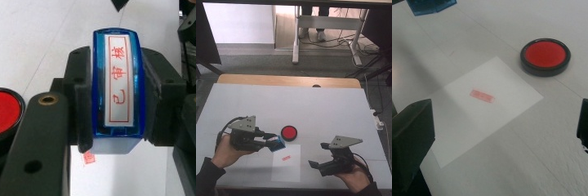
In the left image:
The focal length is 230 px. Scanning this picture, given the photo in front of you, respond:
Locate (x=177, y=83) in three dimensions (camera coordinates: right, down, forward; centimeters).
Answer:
(2.9, -0.5, 8.2)

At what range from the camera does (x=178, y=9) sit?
0.442 m

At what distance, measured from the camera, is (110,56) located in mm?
95

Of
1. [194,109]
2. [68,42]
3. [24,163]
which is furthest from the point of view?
[68,42]

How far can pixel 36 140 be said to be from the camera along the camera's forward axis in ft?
0.203

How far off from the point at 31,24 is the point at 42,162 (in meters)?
0.347

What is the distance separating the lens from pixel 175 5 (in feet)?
1.475

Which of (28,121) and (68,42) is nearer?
(28,121)

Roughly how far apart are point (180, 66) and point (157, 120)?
28.3cm

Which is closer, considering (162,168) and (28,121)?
(28,121)

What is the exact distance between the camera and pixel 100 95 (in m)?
0.093

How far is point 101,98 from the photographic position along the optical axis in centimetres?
9.2

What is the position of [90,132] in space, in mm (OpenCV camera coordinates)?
(-3, 13, 91)

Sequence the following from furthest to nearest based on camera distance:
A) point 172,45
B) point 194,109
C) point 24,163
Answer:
1. point 172,45
2. point 194,109
3. point 24,163

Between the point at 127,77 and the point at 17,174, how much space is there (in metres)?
0.057

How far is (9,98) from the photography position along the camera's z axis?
26.0cm

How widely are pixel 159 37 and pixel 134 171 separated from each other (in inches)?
9.39

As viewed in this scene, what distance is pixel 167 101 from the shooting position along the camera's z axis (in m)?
0.084

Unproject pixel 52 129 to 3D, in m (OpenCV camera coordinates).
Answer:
(-0.013, 0.009, 0.066)

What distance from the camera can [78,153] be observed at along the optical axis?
0.804 ft

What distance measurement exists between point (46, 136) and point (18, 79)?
249mm

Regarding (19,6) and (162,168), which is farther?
(19,6)

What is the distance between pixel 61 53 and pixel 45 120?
0.901 feet
